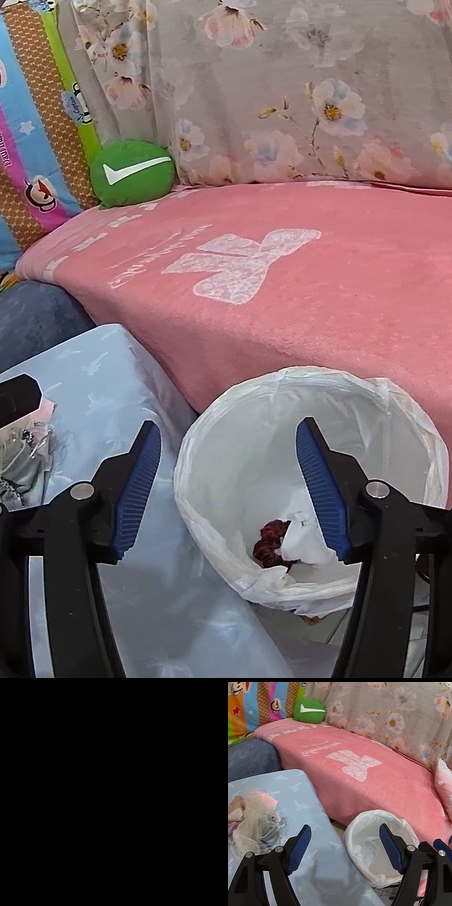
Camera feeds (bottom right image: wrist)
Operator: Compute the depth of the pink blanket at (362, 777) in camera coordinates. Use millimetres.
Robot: 459 mm.
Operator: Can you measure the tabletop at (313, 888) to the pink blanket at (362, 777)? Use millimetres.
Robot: 416 mm.
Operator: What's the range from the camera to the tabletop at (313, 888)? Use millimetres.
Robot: 191 mm.
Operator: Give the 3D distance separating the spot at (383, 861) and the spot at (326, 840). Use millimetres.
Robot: 313 mm.
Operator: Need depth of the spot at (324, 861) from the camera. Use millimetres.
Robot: 247 mm.
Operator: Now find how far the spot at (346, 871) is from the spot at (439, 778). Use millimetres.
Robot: 654 mm.
